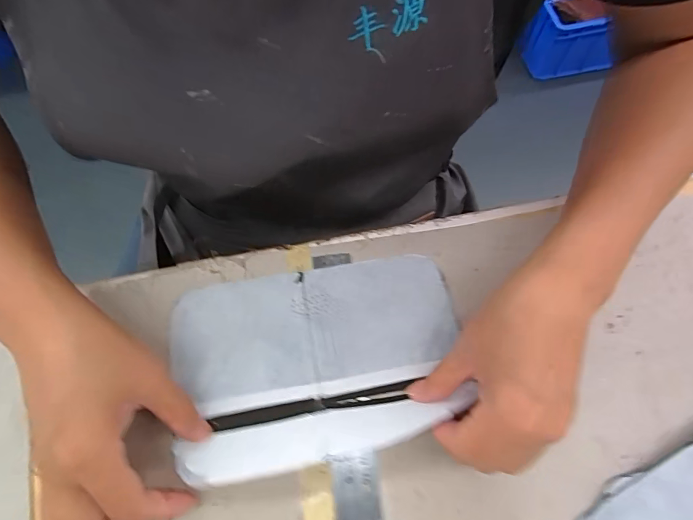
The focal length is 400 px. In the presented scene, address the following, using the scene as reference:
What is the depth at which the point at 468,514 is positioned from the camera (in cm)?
24.9

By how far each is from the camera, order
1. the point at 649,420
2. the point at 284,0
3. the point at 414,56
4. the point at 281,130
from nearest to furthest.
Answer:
the point at 284,0 < the point at 414,56 < the point at 281,130 < the point at 649,420

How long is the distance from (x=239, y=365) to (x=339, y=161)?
159mm

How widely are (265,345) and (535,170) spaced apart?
1.224ft

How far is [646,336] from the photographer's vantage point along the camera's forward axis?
11.32 inches

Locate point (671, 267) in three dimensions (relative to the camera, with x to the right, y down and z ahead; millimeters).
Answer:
(245, 5, 302)

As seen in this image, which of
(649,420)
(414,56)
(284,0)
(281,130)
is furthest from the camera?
(649,420)

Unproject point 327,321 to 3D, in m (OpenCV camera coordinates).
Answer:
(-0.013, 0.044, 0.287)

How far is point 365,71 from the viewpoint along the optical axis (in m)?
0.213

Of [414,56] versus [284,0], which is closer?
[284,0]

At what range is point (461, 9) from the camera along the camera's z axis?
198mm

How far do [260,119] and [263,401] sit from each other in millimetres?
181

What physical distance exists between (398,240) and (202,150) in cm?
15.2

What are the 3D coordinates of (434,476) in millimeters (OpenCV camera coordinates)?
(56, 138, 257)

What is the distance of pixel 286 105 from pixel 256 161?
42 millimetres

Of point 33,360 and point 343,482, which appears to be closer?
point 33,360

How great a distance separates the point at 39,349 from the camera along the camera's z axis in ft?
0.704

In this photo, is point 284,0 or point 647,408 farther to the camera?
point 647,408

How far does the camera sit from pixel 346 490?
25.3 centimetres

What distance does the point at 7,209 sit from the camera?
0.247m

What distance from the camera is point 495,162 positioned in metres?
0.496

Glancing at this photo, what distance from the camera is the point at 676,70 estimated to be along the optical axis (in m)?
0.239

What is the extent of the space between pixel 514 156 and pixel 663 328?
26.4 centimetres
